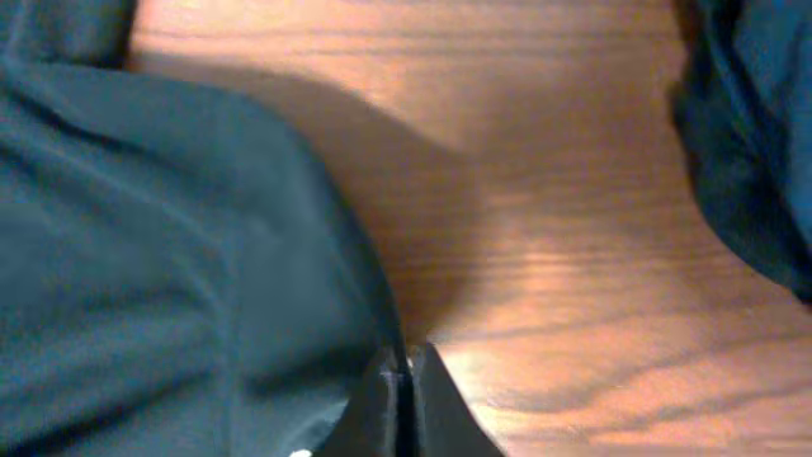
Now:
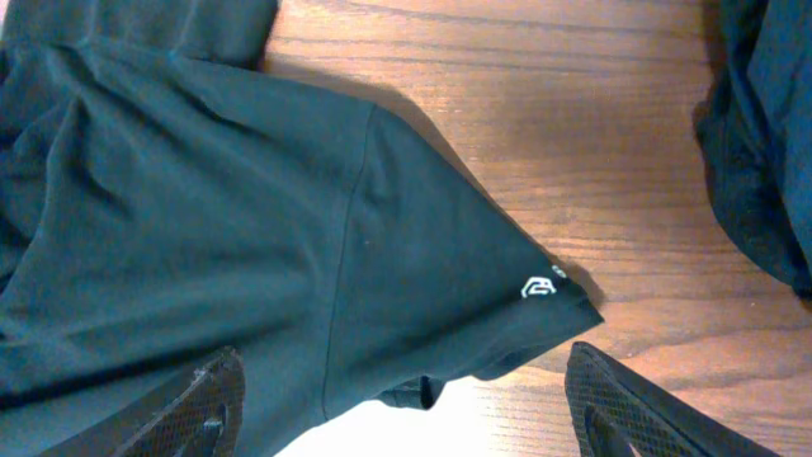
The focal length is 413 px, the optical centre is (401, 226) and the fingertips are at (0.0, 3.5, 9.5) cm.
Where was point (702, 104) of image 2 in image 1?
[676, 83]
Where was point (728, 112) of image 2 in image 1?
[712, 93]
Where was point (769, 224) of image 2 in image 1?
[762, 217]
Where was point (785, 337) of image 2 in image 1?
[787, 347]
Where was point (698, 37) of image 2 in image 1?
[664, 4]
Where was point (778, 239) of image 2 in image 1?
[773, 234]
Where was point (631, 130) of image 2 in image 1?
[599, 119]
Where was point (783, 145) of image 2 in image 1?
[784, 130]
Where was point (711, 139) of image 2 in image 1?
[692, 124]
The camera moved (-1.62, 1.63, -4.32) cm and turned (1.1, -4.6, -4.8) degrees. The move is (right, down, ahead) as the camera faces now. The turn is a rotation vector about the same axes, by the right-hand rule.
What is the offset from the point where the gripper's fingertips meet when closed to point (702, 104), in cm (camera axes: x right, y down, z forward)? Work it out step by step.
Same point in image 1: (676, 83)
Lens distortion: small
Corrected for the turn = (676, 83) rotated by (-1.1, 4.6, 4.8) degrees = (736, 110)
Parallax in x = 736 - 702 = 34 px
Pixels from centre = 736 - 401 = 335 px
Depth = (focal length * move right - pixels from centre * move ahead) / parallax = (413 * (-1.62) - 335 * (-4.32)) / 34 = (-669.06 - (-1447.2)) / 34 = 778.14 / 34 = 22.9 cm
Right of the camera ~ 16.8 cm
Down from the camera ~ -6.9 cm
From the fingertips = (right, down, depth) - fingertips = (16.8, -6.9, 22.9) - (0.0, 3.5, 9.5) = (16.8, -10.4, 13.4) cm
Between the fingers? no
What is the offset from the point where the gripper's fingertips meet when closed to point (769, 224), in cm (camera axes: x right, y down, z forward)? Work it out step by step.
Same point in image 1: (762, 217)
Lens distortion: small
Corrected for the turn = (762, 217) rotated by (-1.1, 4.6, 4.8) degrees = (824, 259)
Parallax in x = 824 - 769 = 55 px
Pixels from centre = 824 - 401 = 423 px
Depth = (focal length * move right - pixels from centre * move ahead) / parallax = (413 * (-1.62) - 423 * (-4.32)) / 55 = (-669.06 - (-1827.36)) / 55 = 1158.3 / 55 = 21.1 cm
Right of the camera ~ 19.0 cm
Down from the camera ~ -0.1 cm
From the fingertips = (right, down, depth) - fingertips = (19.0, -0.1, 21.1) - (0.0, 3.5, 9.5) = (19.0, -3.6, 11.6) cm
Between the fingers? no
